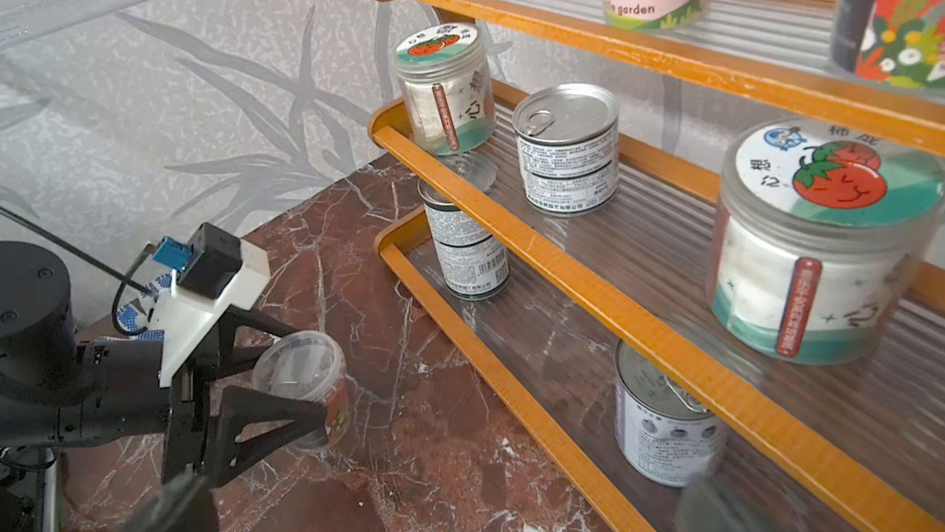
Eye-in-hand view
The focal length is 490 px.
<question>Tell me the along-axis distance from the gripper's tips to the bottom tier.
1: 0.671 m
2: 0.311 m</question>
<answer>2</answer>
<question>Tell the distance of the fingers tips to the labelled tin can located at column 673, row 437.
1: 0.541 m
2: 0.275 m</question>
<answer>2</answer>
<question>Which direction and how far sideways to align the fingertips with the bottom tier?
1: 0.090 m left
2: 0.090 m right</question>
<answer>2</answer>
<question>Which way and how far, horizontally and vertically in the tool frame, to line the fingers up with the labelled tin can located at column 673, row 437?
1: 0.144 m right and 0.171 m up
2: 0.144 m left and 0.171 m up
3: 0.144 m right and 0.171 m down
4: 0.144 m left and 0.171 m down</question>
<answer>3</answer>
